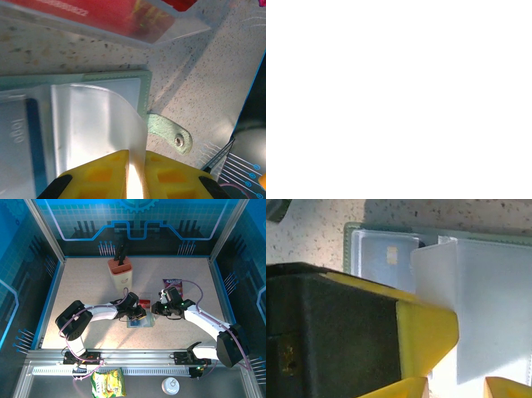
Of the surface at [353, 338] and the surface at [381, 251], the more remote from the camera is the surface at [381, 251].
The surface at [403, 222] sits 22.3 cm from the camera.
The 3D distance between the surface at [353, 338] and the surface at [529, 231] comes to 10.2 cm.
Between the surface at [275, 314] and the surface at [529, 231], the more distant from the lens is the surface at [529, 231].
